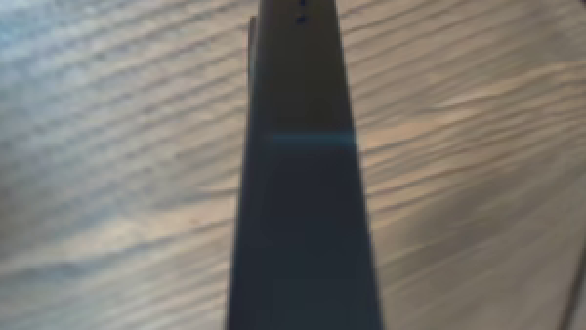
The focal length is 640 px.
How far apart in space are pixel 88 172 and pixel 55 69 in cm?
3.6

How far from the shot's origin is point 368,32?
0.291m

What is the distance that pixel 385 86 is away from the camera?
302 mm

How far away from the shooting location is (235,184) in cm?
25.9

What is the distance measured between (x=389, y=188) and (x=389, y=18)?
0.264ft

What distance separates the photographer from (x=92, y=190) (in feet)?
0.734

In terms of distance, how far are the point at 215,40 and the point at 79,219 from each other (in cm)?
8.3

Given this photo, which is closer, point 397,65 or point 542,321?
point 397,65

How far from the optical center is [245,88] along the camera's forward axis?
0.255m

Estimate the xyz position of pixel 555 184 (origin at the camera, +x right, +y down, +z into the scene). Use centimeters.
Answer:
(17.1, 1.3, 41.0)

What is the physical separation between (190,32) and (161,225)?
72mm

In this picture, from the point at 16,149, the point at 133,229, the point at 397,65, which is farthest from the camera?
the point at 397,65

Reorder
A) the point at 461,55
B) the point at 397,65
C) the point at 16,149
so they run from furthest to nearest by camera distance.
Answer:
the point at 461,55, the point at 397,65, the point at 16,149

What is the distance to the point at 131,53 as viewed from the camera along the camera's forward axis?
8.89 inches

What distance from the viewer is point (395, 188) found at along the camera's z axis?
0.318 meters

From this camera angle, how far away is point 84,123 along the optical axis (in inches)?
8.63

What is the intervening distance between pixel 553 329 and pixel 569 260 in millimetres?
51

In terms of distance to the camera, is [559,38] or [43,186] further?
[559,38]

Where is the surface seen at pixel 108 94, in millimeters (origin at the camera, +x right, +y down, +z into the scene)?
(-63, -24, 223)

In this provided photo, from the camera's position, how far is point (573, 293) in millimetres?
448

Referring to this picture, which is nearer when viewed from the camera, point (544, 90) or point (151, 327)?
point (151, 327)

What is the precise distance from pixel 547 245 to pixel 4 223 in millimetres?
337

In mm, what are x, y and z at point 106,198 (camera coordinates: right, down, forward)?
(-66, 12, 227)
